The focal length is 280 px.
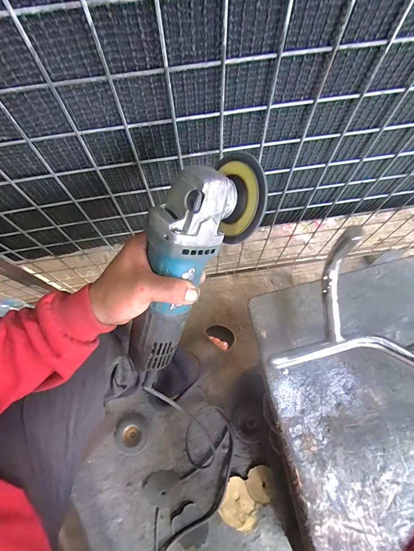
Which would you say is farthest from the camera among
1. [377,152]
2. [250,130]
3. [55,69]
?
[377,152]

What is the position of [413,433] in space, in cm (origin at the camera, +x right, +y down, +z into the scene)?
(28.2, 21.7, 38.9)

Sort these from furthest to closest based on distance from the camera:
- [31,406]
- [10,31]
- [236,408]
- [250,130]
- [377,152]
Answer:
[236,408] → [377,152] → [250,130] → [31,406] → [10,31]

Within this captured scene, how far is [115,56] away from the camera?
271 millimetres

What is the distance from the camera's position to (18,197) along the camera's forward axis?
44.0cm

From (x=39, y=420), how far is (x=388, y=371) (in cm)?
47.2

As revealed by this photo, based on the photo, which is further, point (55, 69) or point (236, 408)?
point (236, 408)

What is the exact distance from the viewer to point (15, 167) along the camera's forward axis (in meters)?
0.374

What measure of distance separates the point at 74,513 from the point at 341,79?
2.294 ft

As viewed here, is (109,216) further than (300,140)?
Yes

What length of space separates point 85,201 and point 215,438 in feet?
2.261

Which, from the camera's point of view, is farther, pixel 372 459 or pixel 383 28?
pixel 372 459

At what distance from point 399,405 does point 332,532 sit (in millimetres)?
186

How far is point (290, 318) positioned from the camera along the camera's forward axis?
45.9 cm

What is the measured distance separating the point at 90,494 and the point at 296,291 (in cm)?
76.5

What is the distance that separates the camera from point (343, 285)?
47.1cm

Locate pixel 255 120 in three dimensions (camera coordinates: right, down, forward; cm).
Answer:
(6.1, -19.6, 36.0)

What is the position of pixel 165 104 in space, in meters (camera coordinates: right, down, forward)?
(-0.046, -0.192, 0.320)

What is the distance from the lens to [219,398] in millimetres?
810

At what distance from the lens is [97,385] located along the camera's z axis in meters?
0.385

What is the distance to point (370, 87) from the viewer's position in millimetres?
335

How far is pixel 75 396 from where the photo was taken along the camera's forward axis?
1.140ft

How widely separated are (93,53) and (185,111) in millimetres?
107
